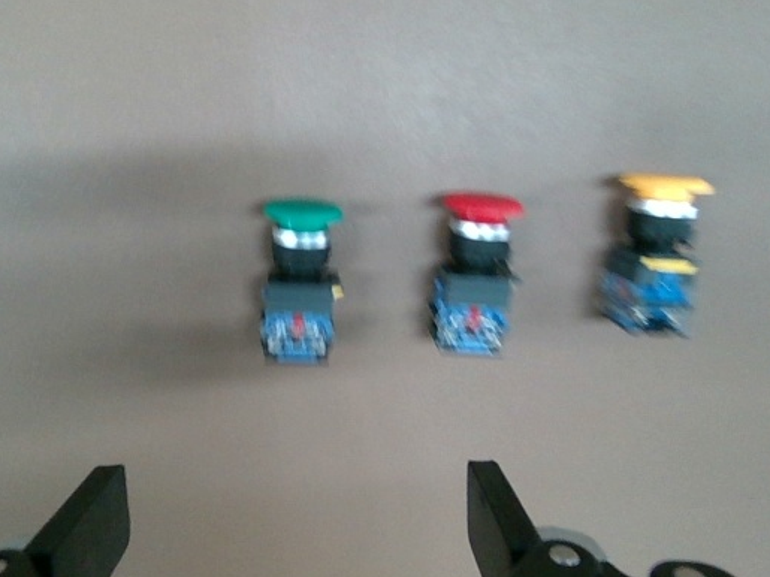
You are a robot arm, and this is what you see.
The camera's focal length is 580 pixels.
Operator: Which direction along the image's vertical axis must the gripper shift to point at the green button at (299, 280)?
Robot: Up
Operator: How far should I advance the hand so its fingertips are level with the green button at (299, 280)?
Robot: 12.6 cm
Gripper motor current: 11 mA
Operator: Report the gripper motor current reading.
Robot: 11 mA
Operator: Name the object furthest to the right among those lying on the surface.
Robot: A yellow push-button switch
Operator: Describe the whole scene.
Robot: Three push-button switches lie in a row on a plain, light grey-beige surface, with green, red and yellow caps from left to right. Each has a dark body and a blue section at its lower end. Two black gripper fingers reach in from the bottom of the picture.
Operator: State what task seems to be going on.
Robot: Possibly picking up push-button switches
